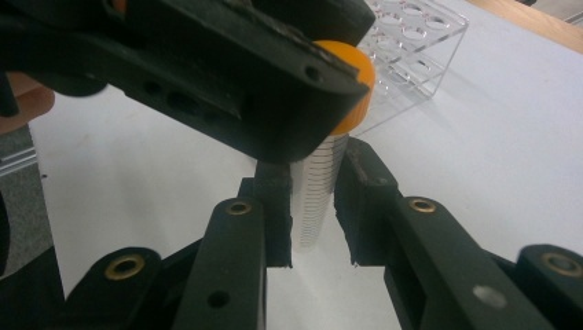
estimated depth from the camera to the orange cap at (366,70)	7.7 cm
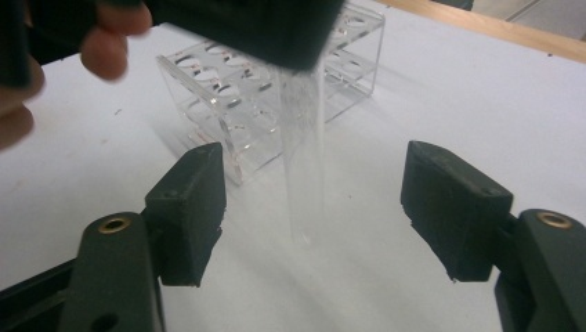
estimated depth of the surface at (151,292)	5.2 cm
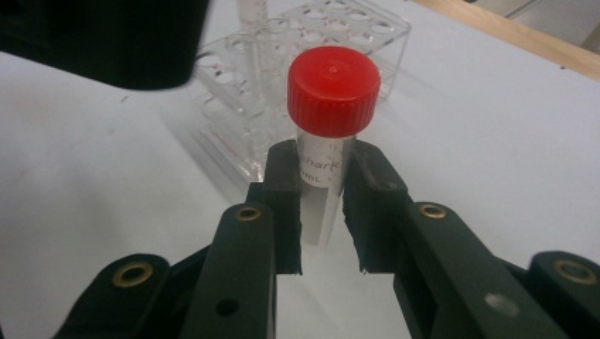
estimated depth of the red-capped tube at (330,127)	6.6 cm
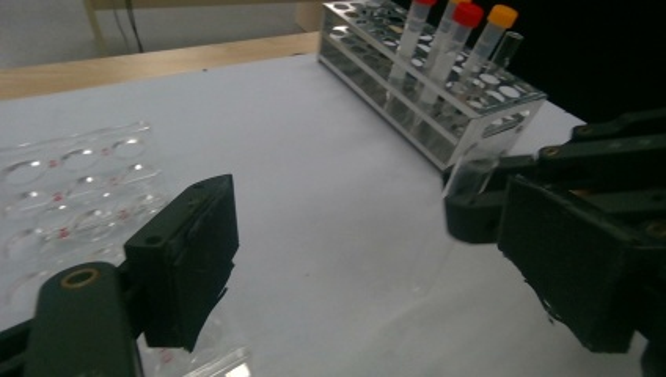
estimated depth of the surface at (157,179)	18.1 cm
